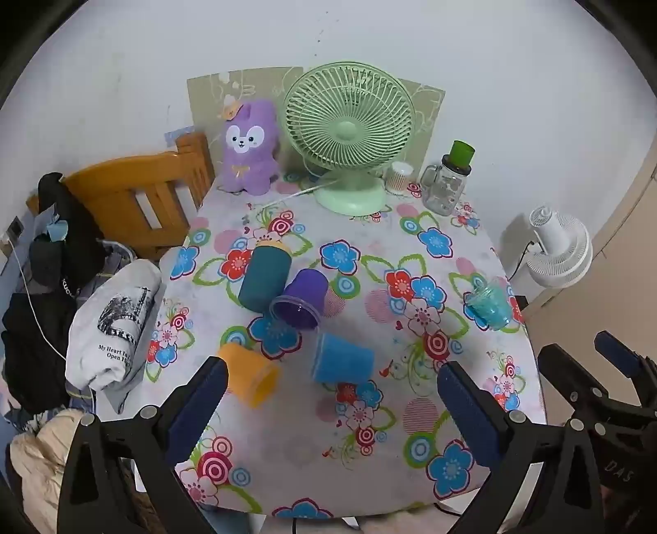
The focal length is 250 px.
<question>What is the longest dimension of the purple cup seen at (x=299, y=307)?</question>
<answer>94 millimetres</answer>
<question>Which of the purple plush toy seen at (x=249, y=165) and the blue cup seen at (x=341, y=360) is the camera farther from?</question>
<answer>the purple plush toy</answer>
<question>Tell me the width of the purple cup seen at (x=299, y=307) in the real world.</question>
<answer>61 millimetres</answer>
<question>Estimate how far the purple plush toy seen at (x=249, y=165) lies from the blue cup seen at (x=341, y=360) in the physical scene.</question>
<answer>452 millimetres</answer>
<question>Which of these two is further from the camera: the orange cup seen at (x=251, y=373), the purple cup seen at (x=299, y=307)?</question>
<answer>the purple cup</answer>
